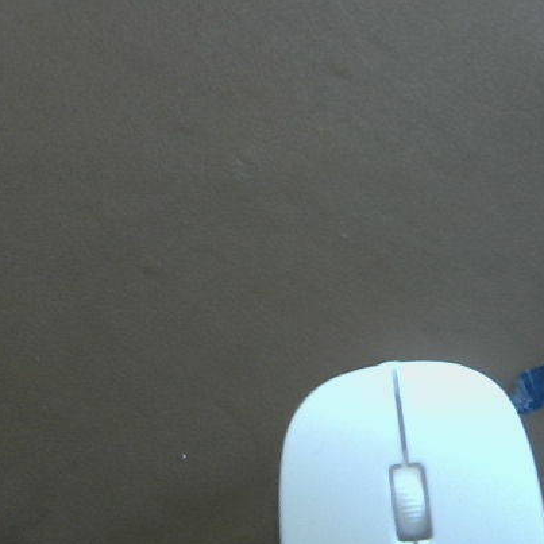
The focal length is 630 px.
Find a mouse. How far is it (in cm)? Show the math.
Pixel: (408, 465)
Opposite edges: (281, 460), (533, 460)
Span in the image = 533 − 281 = 252 px
Actual span ≈ 5.3 cm
Depth = focal length × actual span / span in the image = 630 × 5.3 / 252 = 13.2 cm
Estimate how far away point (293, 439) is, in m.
0.135
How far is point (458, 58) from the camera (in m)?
0.155
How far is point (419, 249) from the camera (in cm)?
15.4
